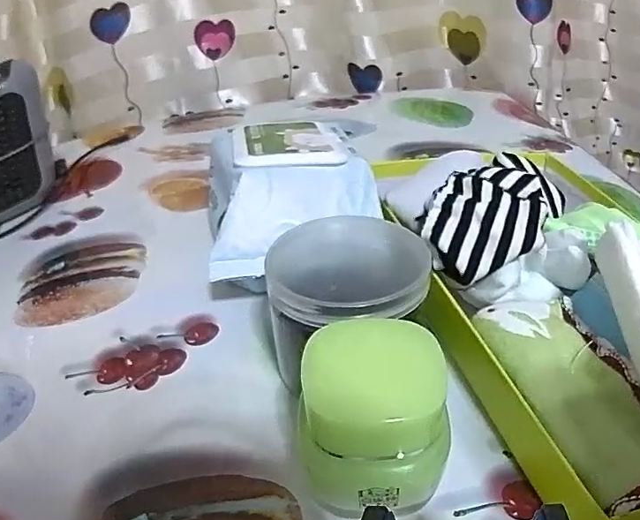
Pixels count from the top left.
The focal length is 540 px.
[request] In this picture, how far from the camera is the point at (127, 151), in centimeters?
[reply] 52.9 centimeters
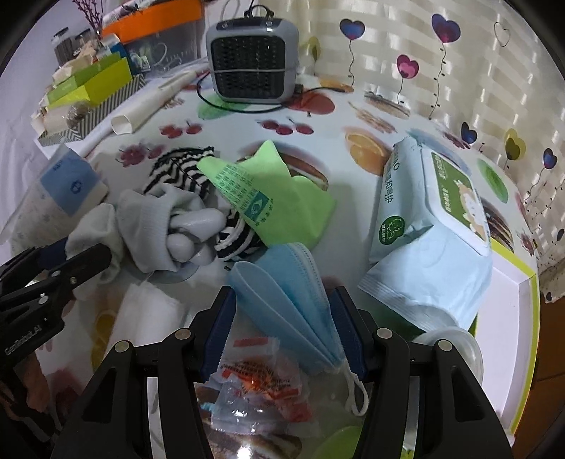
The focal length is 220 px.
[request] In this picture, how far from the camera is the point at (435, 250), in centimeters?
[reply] 10.1 centimeters
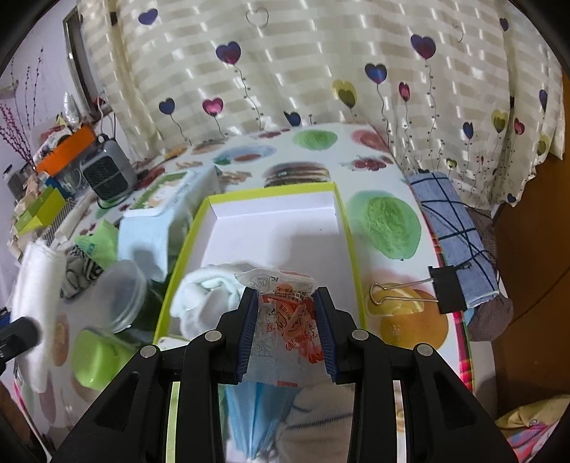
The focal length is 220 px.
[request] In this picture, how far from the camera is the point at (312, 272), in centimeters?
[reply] 19.6 centimeters
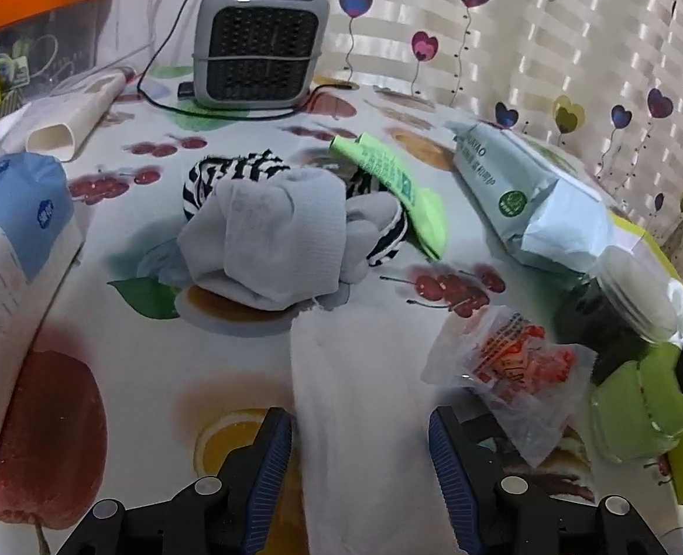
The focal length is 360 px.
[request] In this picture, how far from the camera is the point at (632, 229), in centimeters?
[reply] 31.5 centimeters
